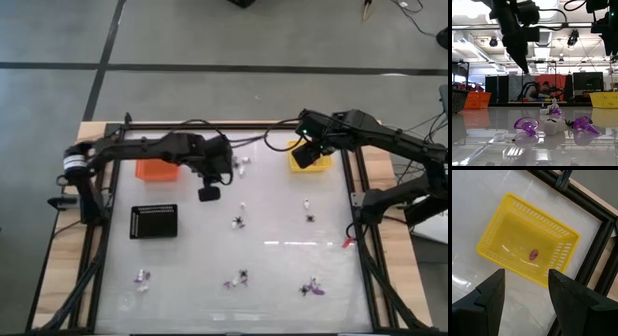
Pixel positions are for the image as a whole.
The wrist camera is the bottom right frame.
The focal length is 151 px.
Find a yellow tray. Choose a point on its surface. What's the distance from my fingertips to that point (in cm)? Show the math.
Where the fingertips would meet: pixel (530, 278), depth ≈ 10.9 cm
Yellow tray: pixel (526, 244), depth ≈ 30.5 cm
Ahead = object depth - fingertip depth = 30.5 - 10.9 = 19.6 cm
Right of the fingertips ≈ 1.0 cm
Down from the fingertips ≈ -3.6 cm
Distance = √(ahead² + right² + down²) = √(19.6² + 1.0² + (-3.6)²) = 20.0 cm
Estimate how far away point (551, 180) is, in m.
0.308
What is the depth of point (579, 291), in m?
0.073
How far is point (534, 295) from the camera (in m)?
0.313
